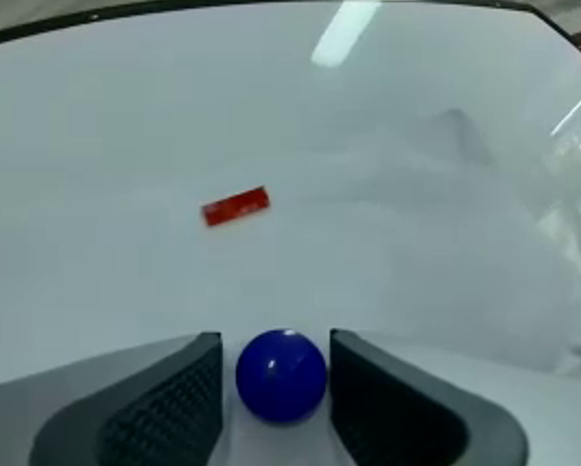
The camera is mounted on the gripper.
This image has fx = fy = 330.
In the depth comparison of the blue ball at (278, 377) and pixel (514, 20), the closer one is the blue ball at (278, 377).
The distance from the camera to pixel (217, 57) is 17.4 cm.
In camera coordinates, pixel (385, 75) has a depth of 18.9 cm.
